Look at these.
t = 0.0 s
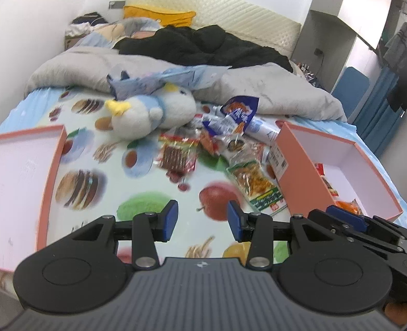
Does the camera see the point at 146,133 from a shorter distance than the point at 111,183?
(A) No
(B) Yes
A
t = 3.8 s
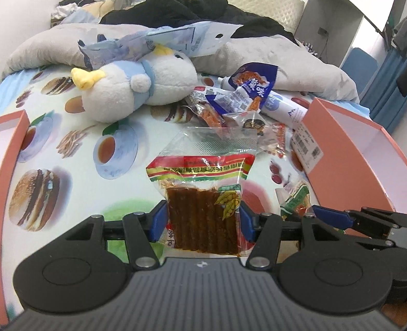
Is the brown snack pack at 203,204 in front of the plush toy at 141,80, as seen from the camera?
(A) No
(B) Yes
B
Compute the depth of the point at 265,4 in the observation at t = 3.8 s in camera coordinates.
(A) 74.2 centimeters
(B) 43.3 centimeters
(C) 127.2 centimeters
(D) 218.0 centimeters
C
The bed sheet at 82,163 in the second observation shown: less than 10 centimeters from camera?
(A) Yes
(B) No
B
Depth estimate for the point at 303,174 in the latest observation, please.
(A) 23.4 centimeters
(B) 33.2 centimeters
B
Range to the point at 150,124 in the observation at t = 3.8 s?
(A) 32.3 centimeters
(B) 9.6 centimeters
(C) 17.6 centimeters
A
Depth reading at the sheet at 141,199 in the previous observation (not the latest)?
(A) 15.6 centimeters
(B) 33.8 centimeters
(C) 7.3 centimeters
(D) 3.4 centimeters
B
